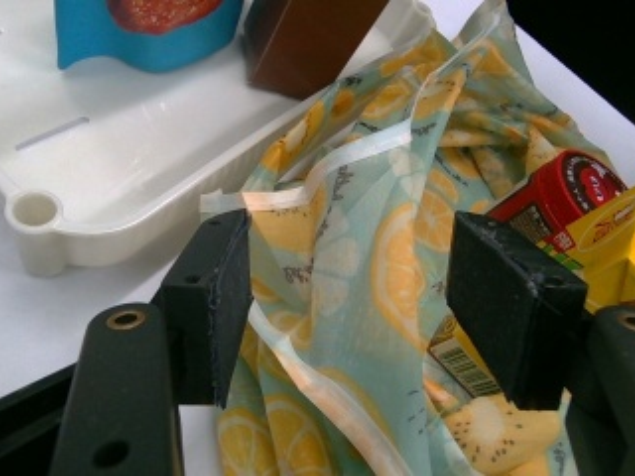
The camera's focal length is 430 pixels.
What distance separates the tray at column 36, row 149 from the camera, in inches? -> 7.3
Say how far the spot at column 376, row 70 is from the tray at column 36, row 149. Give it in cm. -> 17.1
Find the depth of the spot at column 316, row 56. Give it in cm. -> 24.5
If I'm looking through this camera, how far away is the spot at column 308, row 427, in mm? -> 146
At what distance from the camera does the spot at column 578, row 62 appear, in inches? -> 27.9
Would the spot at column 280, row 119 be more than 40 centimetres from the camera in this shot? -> no
